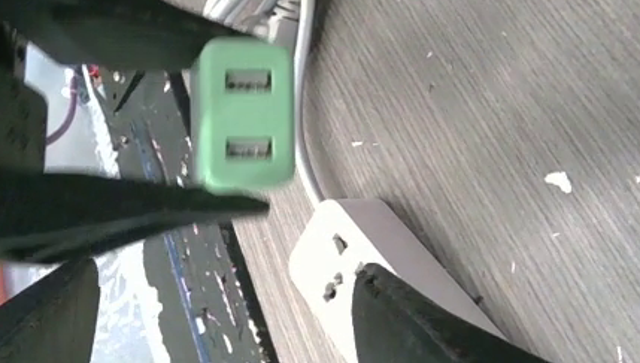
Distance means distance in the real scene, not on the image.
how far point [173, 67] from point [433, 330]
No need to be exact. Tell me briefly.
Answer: About 0.14 metres, straight-line.
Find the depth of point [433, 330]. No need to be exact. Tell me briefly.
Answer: 0.10 metres, roughly.
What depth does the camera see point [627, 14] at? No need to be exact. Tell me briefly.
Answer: That's 0.23 metres.
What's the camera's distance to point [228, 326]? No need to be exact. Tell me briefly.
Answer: 0.40 metres from the camera.
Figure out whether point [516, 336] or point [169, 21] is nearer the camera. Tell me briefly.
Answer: Point [169, 21] is closest.
